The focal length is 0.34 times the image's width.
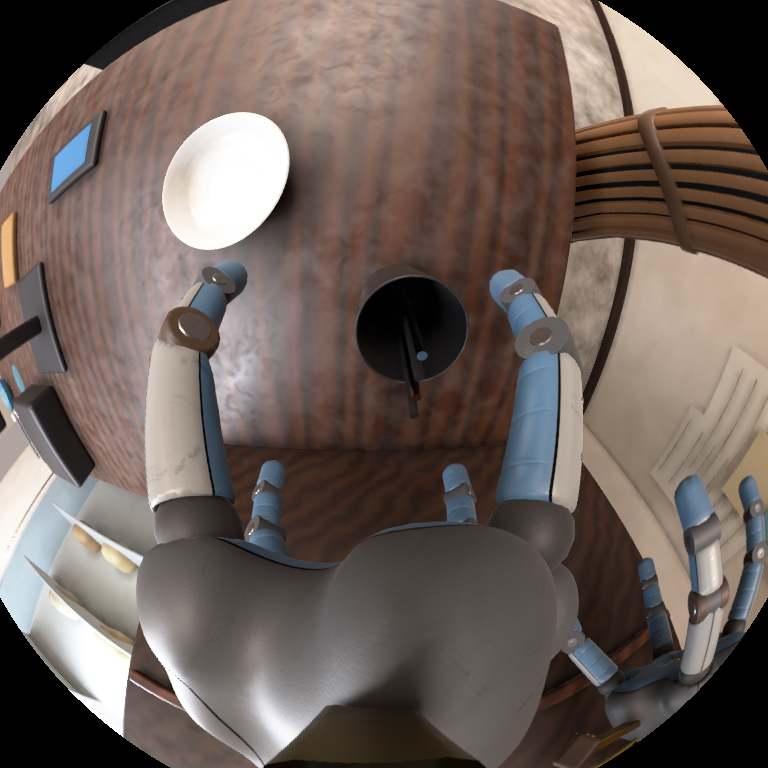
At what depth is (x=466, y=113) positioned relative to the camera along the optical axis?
20.5 cm

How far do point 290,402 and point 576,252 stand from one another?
1.68 meters

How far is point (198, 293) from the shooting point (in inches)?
3.23

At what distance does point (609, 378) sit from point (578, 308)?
1.905 ft

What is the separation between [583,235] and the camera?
62.5 centimetres

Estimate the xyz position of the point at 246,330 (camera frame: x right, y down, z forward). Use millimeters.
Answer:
(-202, -79, 348)

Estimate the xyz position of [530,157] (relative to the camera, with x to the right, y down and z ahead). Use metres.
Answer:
(0.206, -0.318, 0.234)

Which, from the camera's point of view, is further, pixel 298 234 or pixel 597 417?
pixel 597 417

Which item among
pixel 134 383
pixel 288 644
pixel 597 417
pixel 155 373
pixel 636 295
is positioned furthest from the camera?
pixel 597 417

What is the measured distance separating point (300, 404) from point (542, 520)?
41.2 centimetres

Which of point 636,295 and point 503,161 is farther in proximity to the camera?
point 636,295

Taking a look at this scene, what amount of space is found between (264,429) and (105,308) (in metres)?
0.42

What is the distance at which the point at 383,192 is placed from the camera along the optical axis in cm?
26.8

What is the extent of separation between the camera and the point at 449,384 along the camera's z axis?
416mm

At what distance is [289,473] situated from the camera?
40.9 centimetres

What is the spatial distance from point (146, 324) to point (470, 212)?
0.54m

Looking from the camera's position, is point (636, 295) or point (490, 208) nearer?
point (490, 208)

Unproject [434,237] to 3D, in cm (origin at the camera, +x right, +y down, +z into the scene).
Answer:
(6.5, -18.9, 30.1)

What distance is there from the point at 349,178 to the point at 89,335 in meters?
0.61

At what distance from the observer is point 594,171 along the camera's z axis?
1.291 ft

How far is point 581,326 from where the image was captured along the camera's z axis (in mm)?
1379

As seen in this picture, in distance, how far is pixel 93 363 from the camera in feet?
1.10

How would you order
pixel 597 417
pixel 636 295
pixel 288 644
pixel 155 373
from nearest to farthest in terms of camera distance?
pixel 288 644, pixel 155 373, pixel 636 295, pixel 597 417
